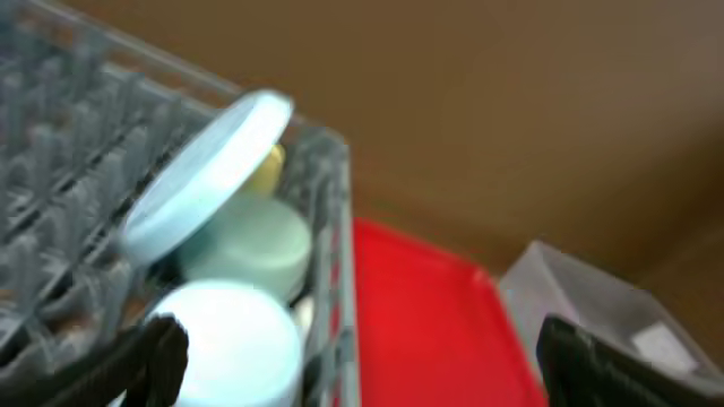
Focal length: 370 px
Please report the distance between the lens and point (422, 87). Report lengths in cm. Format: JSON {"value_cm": 62.4}
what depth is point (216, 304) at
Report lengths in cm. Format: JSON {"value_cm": 23.7}
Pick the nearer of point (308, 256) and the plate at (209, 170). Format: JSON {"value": "plate at (209, 170)"}
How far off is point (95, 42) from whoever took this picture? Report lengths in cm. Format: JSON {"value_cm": 43.9}
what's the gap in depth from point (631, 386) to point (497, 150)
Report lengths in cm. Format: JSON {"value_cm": 64.2}
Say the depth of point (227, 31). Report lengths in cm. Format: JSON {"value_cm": 55.3}
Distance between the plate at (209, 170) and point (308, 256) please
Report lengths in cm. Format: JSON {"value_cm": 12.3}
